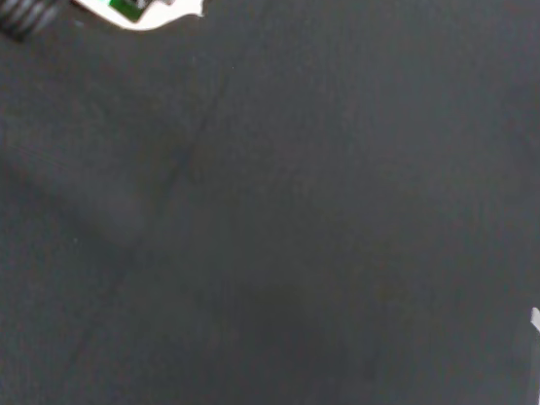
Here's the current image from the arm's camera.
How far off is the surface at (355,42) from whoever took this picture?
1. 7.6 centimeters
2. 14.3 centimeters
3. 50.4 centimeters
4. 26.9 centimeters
3

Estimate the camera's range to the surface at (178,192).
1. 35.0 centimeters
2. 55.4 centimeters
1

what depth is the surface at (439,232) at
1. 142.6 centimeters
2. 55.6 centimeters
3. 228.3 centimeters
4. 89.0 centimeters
2

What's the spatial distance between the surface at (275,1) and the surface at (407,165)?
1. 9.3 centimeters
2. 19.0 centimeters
2

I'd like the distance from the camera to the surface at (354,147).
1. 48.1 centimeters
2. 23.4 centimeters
1

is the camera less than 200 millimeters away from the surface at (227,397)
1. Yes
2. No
2

